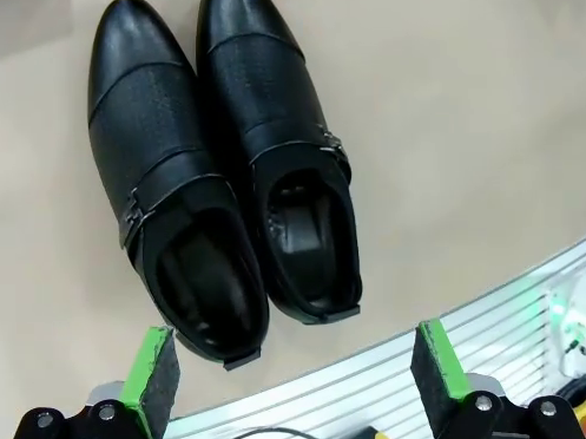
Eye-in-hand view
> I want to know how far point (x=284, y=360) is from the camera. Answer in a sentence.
In this image, the depth of point (x=284, y=360) is roughly 0.367 metres.
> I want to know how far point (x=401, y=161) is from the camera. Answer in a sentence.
In this image, the depth of point (x=401, y=161) is roughly 0.379 metres.
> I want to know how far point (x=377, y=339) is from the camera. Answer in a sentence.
In this image, the depth of point (x=377, y=339) is roughly 0.392 metres.
